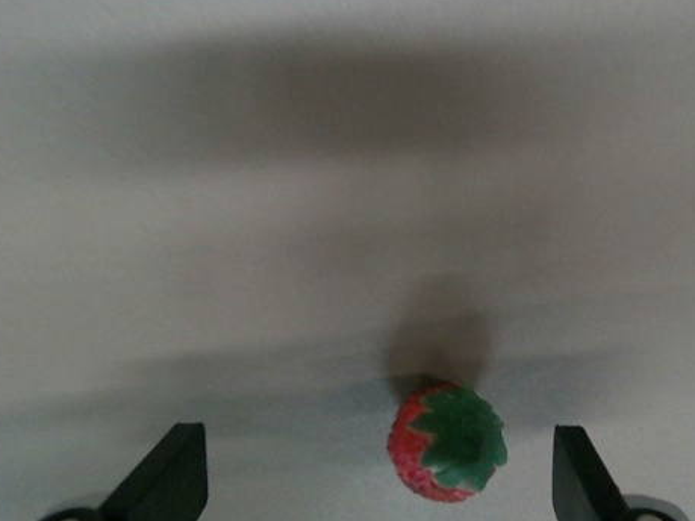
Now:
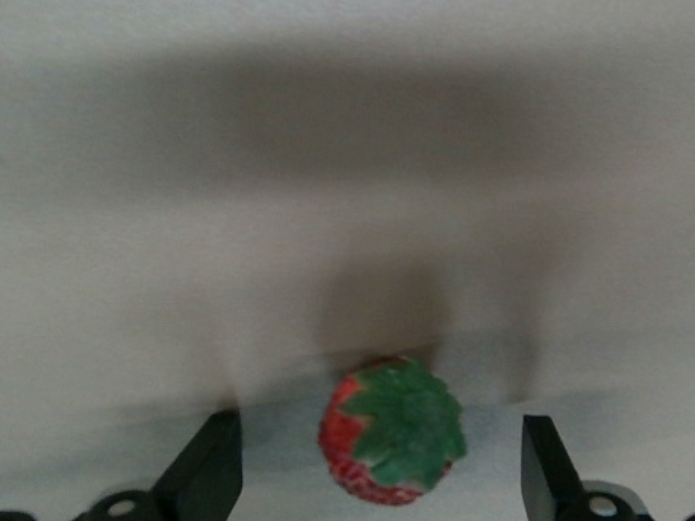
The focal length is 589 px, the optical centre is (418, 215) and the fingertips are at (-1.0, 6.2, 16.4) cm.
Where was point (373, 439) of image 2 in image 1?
[437, 452]
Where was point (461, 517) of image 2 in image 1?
[490, 507]
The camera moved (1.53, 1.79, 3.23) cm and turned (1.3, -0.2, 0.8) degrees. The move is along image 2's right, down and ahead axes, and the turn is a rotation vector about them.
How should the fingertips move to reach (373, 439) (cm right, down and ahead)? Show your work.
Same point in image 1: (437, 452)
Lens distortion: small
Without the rotation = (437, 452) rotated by (-1.3, 0.2, -0.8) degrees = (443, 467)
Shift in x = 443 − 373 = 70 px
Pixels from centre = 443 − 418 = 25 px
Depth = (focal length × move right − pixels from centre × move ahead) / shift = (589 × 1.53 − 25 × 3.23) / 70 = (901.17 − 80.75) / 70 = 820.42 / 70 = 11.7 cm
Right of the camera = (x − centre x) × depth / focal length = (373 − 418) × 11.7 / 589 = -0.9 cm
Down from the camera = (y − centre y) × depth / focal length = (439 − 215) × 11.7 / 589 = 4.4 cm
From the fingertips = (right, down, depth) − fingertips = (-0.9, 4.4, 11.7) − (-1.0, 6.2, 16.4) = (0.1, -1.8, -4.7) cm
Between the fingers? no
